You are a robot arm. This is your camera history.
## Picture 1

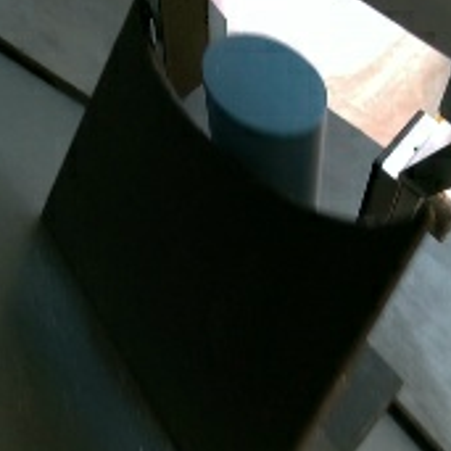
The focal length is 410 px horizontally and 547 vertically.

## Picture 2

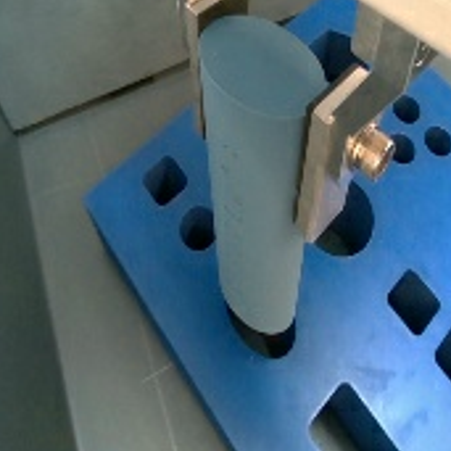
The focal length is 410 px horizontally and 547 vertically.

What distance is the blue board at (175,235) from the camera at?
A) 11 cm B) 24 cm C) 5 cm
B
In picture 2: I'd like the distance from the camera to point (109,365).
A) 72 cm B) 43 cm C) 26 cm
C
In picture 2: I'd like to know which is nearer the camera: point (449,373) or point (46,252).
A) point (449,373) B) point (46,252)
A
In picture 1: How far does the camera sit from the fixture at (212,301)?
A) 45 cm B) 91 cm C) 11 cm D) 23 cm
C
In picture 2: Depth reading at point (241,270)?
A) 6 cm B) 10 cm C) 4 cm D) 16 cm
D
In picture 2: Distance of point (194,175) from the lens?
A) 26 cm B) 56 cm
A
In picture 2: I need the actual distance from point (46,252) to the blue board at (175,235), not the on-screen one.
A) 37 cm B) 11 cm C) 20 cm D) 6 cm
B
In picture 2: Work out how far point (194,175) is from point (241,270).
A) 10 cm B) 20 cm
A
